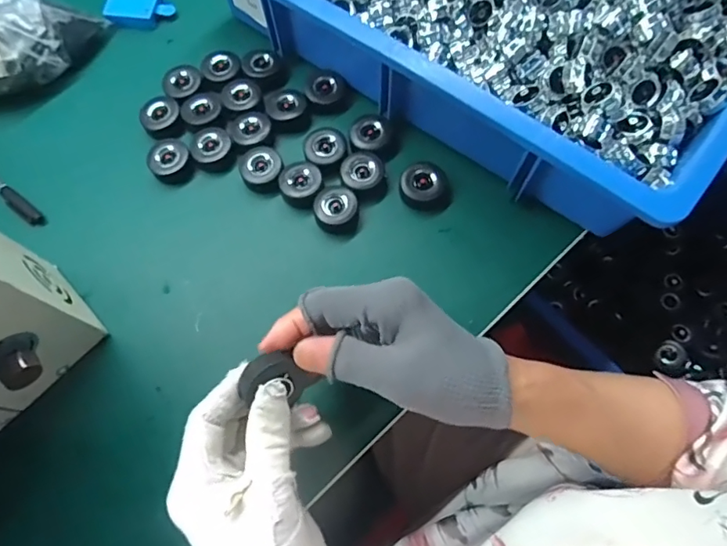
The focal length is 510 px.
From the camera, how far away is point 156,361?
1.290 feet

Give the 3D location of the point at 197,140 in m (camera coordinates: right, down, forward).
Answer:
(-0.147, -0.117, 0.440)

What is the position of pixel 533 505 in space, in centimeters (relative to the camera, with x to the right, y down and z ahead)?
(11.0, 15.2, 35.1)

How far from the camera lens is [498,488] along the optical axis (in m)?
0.480

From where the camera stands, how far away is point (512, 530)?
341 millimetres

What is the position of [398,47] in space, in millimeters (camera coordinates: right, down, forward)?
(25, -166, 381)

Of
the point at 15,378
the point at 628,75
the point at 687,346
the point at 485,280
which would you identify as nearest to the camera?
the point at 15,378

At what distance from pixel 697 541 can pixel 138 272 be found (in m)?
0.407

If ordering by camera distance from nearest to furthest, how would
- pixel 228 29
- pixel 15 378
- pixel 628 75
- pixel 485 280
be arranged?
pixel 15 378 → pixel 628 75 → pixel 485 280 → pixel 228 29

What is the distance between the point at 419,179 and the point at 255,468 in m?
0.259

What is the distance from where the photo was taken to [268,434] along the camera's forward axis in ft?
0.936

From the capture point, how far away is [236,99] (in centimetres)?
45.5

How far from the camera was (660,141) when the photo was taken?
370 mm

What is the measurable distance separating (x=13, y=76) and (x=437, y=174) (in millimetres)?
395

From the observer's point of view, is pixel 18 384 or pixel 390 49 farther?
pixel 390 49

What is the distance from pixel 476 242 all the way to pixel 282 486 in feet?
0.816

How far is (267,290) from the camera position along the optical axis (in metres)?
0.413

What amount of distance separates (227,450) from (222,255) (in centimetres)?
17.0

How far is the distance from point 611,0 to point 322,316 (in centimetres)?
32.4

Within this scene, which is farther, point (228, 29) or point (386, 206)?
point (228, 29)

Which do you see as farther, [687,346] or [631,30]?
[687,346]

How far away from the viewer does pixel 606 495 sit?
327 millimetres

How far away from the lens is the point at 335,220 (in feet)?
1.378
